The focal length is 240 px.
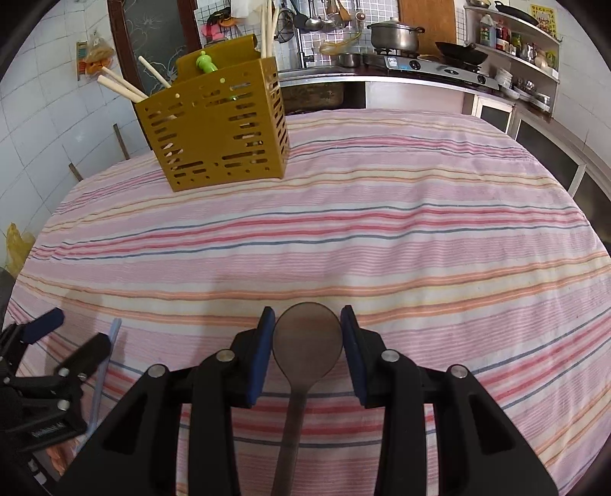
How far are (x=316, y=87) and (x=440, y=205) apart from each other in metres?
0.916

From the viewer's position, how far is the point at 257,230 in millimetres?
187

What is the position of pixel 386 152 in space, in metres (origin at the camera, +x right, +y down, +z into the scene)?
(0.093, -0.114, 0.246)

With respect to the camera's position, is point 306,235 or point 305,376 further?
point 306,235

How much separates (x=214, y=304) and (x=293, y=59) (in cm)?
142.9

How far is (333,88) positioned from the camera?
33.02 inches

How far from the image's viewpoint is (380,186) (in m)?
0.205

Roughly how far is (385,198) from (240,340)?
165mm

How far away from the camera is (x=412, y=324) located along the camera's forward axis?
12.2 centimetres

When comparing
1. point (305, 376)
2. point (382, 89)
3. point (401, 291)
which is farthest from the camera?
point (382, 89)

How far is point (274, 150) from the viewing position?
0.221 m

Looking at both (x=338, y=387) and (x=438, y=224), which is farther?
(x=438, y=224)

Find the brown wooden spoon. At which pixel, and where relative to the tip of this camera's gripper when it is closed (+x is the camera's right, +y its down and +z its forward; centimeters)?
(307, 343), offset (0.0, 0.8, -2.4)

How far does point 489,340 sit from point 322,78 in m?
0.959

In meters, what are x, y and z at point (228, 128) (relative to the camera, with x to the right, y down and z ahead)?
(-0.077, -0.120, 0.202)

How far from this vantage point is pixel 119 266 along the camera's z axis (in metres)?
0.184

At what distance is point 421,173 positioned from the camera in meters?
0.215

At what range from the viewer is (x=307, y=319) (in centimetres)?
11.3
